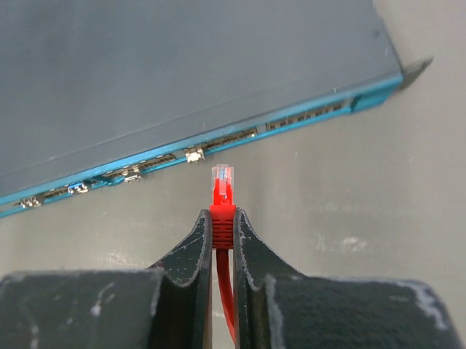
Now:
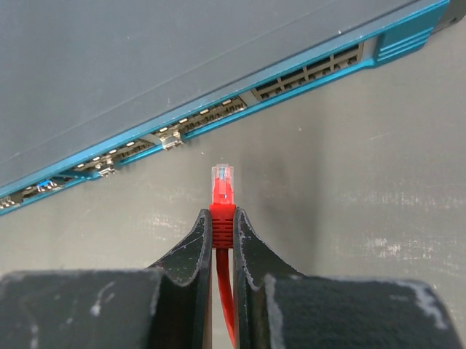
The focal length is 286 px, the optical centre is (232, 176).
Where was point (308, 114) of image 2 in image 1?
[302, 143]
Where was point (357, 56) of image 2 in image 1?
[341, 105]
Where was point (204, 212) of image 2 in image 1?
on the gripper
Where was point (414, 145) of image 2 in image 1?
[377, 171]
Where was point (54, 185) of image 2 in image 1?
[85, 188]
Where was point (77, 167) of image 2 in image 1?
[106, 173]
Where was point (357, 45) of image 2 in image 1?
[343, 100]
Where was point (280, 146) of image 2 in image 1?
[281, 166]
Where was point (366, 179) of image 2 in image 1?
[344, 194]
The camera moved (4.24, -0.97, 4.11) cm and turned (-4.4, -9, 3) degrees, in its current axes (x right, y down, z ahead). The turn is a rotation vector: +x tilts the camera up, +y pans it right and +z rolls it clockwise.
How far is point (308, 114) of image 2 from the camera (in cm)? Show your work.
Same point in image 1: (302, 143)
Lens distortion: small
Corrected for the turn = (302, 143) rotated by (4.4, 9, -3) degrees = (351, 113)
Disparity in x = 351 - 308 = 43 px
Pixels from centre = 351 - 232 = 119 px
Depth = (focal length * move right - pixels from centre * move ahead) / disparity = (286 * 4.24 - 119 * 4.11) / 43 = (1212.64 - 489.09) / 43 = 723.55 / 43 = 16.8 cm
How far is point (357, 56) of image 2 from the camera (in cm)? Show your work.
Same point in image 1: (341, 105)
Lens distortion: small
Corrected for the turn = (341, 105) rotated by (4.4, 9, -3) degrees = (395, 67)
Disparity in x = 395 - 357 = 38 px
Pixels from centre = 395 - 232 = 163 px
Depth = (focal length * move right - pixels from centre * move ahead) / disparity = (286 * 4.24 - 163 * 4.11) / 38 = (1212.64 - 669.93) / 38 = 542.71 / 38 = 14.3 cm
